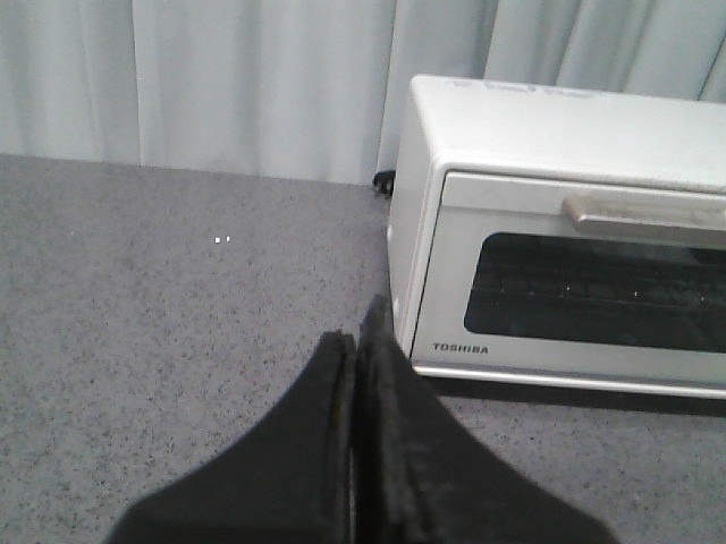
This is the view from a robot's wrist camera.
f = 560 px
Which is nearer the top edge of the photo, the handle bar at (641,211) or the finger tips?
the handle bar at (641,211)

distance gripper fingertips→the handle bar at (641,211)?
27.2 centimetres

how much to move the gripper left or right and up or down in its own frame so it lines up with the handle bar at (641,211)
16.5 centimetres right, 2.2 centimetres down

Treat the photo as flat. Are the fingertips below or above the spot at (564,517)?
above

